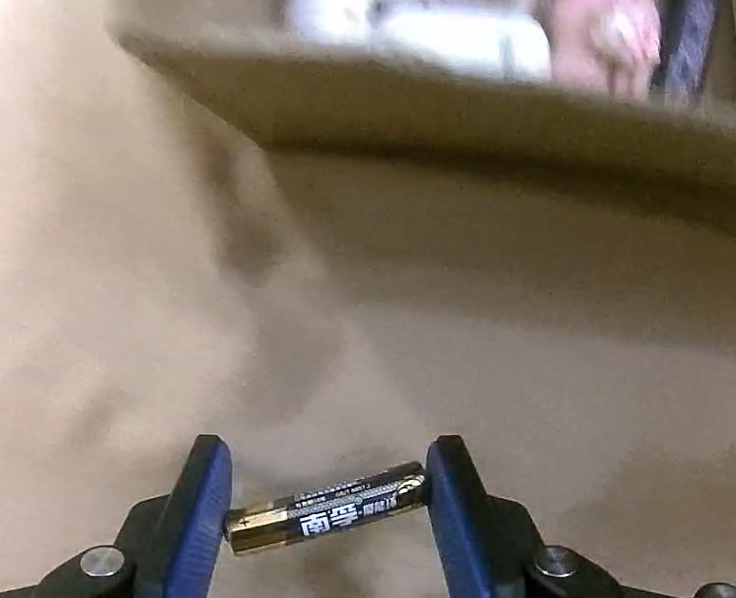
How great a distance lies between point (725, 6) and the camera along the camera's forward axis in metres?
0.161

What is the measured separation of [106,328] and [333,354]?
2.53 inches

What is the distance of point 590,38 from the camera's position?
15.4 cm

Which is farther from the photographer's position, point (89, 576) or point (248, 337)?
point (248, 337)

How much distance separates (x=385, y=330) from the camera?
0.151 metres

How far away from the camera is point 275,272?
15.5 centimetres

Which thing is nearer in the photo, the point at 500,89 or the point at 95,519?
the point at 500,89

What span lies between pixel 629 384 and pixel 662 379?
10 millimetres

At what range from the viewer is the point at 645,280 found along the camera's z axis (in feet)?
0.501

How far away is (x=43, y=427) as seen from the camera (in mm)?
146

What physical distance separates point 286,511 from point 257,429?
0.034 m

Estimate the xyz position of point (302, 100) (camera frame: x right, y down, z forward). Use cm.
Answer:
(-1.3, -4.0, 11.4)

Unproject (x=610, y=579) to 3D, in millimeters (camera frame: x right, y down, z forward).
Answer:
(36, 41, 75)

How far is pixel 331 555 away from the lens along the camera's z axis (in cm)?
13.8

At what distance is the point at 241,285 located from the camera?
0.154 meters

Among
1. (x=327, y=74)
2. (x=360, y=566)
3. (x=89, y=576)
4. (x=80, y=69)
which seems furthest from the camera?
(x=80, y=69)

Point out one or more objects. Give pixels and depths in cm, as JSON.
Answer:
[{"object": "battery", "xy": [328, 508], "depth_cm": 11.5}, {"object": "beige blanket", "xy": [49, 240], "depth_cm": 15.9}]

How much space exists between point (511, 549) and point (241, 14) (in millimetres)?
129
